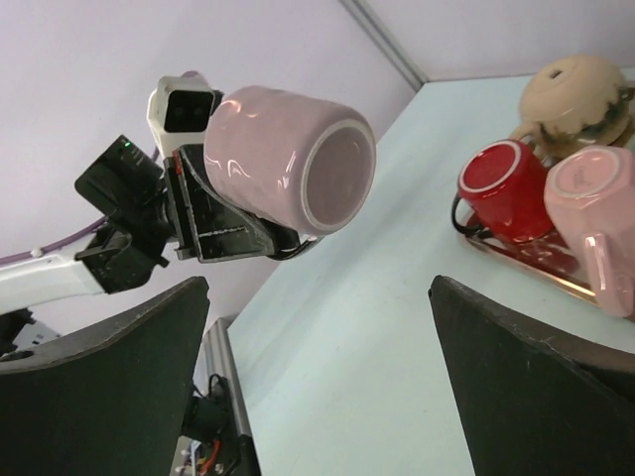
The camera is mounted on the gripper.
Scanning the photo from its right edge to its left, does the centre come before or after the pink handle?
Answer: after
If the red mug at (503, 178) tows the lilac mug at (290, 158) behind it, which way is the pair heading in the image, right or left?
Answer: right
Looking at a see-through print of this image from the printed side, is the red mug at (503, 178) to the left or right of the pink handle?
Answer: left
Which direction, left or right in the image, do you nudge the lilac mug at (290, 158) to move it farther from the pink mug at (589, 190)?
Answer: left
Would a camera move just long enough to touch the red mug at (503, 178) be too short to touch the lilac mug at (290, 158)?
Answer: no
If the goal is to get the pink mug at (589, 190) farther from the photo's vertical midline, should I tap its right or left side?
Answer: left
